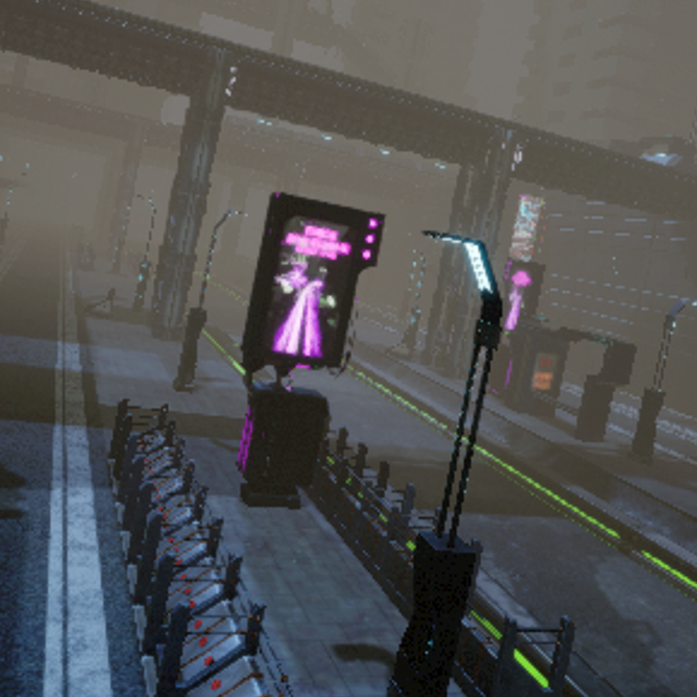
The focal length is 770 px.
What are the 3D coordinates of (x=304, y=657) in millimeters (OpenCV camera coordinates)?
(-565, 3914, 10498)

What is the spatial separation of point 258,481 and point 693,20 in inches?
2950

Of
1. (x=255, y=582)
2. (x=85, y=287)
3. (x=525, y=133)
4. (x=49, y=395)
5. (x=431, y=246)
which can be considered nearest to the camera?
(x=255, y=582)

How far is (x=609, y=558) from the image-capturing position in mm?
19785

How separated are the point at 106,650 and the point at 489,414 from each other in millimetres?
22448

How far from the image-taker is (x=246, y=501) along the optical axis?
15.4m

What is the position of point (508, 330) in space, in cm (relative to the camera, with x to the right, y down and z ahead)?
(702, -99, 3366)

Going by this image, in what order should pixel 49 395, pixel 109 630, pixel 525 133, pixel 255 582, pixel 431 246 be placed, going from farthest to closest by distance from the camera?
pixel 431 246 → pixel 525 133 → pixel 49 395 → pixel 255 582 → pixel 109 630

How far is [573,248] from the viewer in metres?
50.4

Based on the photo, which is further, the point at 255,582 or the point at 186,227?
the point at 186,227

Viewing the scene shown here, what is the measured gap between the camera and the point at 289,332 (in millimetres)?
15137

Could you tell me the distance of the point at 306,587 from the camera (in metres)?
12.5

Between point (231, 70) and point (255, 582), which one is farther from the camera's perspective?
point (231, 70)

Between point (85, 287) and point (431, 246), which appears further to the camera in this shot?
point (431, 246)

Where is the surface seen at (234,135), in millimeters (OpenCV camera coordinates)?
(-9708, -18447, 64097)

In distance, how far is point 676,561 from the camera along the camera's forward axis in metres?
19.1

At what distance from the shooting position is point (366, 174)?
71.2 m

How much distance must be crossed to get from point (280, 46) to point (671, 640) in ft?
230

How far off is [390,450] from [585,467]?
6252 mm

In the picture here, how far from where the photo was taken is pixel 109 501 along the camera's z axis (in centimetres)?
1427

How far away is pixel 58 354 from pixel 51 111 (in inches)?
1626

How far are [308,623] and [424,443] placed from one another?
16.7 meters

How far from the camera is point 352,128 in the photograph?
32631 mm
